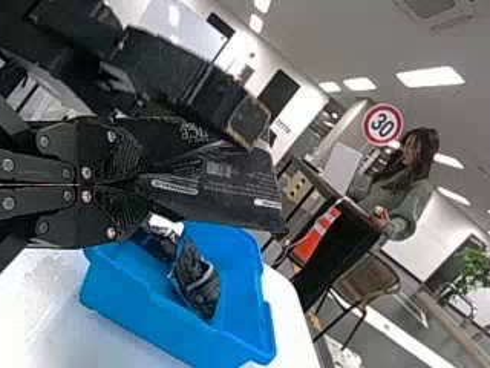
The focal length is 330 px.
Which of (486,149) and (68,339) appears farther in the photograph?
(486,149)

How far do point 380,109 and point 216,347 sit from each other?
3.66 m

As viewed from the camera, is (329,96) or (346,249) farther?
(329,96)

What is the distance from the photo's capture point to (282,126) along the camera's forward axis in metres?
6.87

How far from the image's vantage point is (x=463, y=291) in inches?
240.44

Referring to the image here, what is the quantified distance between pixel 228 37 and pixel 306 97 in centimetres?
201.3

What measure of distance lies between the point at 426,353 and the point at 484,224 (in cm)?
341.9

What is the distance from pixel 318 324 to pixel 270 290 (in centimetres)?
229.4

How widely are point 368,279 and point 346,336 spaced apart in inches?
33.44

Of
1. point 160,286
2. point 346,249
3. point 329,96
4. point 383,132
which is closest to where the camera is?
point 160,286

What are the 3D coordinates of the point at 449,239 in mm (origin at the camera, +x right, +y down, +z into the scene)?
(3987, 1092, 6320)

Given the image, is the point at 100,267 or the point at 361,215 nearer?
the point at 100,267

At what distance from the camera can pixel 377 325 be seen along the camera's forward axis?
12.149 feet

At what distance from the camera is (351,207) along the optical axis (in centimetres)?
172.0

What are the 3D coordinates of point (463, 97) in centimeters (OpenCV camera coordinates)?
(248.8, -98.8, 367.7)

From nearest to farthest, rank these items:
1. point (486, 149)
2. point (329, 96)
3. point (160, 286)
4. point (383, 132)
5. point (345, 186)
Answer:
point (160, 286), point (345, 186), point (383, 132), point (486, 149), point (329, 96)

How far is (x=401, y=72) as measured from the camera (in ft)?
13.65

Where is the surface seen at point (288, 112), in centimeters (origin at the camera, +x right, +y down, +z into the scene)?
(90.3, -147.1, 683.5)

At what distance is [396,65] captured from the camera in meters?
4.10

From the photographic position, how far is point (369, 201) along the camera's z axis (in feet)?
6.76

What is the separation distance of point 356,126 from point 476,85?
2626 mm

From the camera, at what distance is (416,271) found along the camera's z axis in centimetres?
643.7

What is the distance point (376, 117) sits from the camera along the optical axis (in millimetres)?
3562
